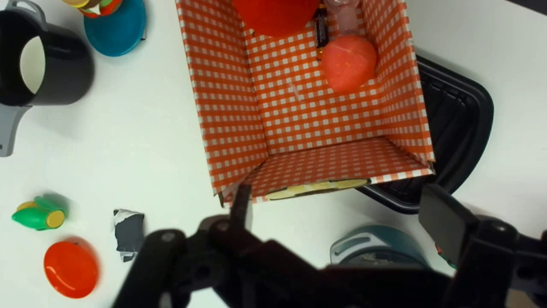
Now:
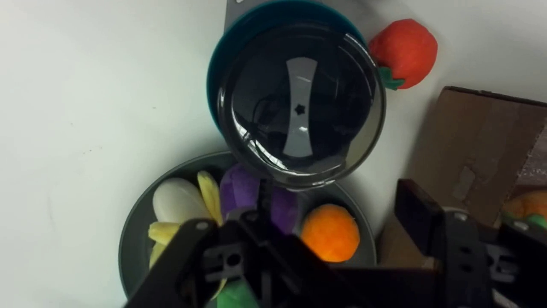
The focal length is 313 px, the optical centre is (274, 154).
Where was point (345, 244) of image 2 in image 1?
out of view
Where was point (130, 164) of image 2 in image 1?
out of view
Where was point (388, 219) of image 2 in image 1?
out of view
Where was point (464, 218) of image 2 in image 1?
on the gripper
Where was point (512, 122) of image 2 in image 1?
out of view
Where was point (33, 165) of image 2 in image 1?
out of view
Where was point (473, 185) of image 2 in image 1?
out of view
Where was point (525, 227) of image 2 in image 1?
on the gripper
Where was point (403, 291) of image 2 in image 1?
on the gripper
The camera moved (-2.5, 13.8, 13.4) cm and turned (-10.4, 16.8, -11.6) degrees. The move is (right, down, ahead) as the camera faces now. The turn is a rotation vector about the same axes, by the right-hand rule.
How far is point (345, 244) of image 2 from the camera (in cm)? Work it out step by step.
Match in image 1: out of view, so can't triangulate
Estimated depth ≈ 27.5 cm
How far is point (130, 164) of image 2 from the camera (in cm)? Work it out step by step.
Match in image 1: out of view, so can't triangulate
Estimated depth ≈ 30.7 cm
